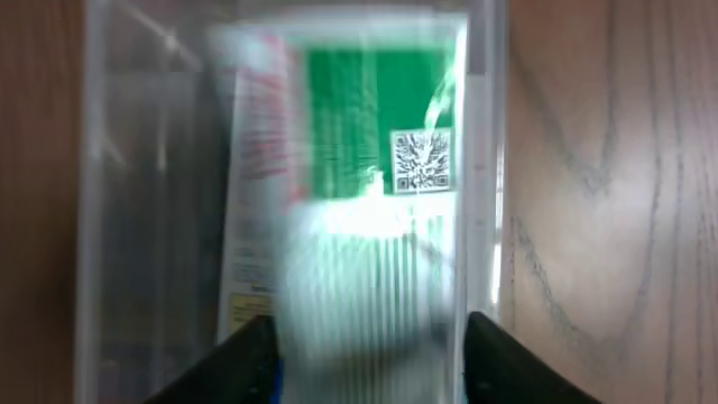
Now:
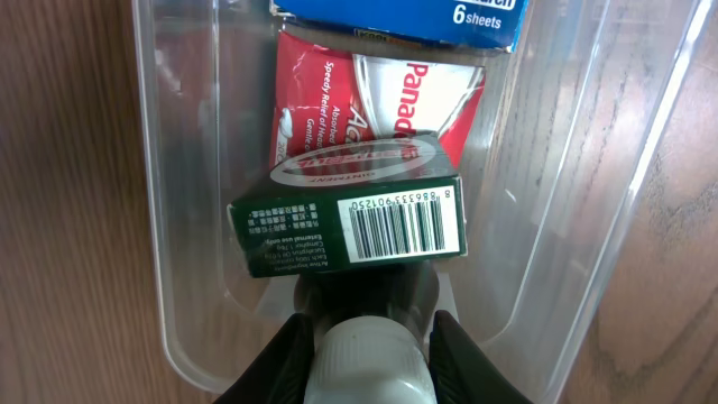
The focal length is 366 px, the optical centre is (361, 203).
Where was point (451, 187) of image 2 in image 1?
moved
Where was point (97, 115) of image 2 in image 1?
out of view
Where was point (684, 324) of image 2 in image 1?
out of view
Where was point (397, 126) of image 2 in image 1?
out of view
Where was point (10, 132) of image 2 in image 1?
out of view
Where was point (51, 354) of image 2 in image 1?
out of view
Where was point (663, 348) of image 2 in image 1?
out of view
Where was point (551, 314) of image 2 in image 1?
out of view
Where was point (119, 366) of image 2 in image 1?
out of view
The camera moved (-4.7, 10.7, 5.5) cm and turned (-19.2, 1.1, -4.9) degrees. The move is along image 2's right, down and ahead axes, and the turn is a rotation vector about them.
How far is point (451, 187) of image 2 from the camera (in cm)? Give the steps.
In image 1: it moved, so can't triangulate
Depth ~ 9.2 cm
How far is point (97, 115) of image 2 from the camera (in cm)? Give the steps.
In image 1: out of view, so can't triangulate
Depth ~ 20.0 cm
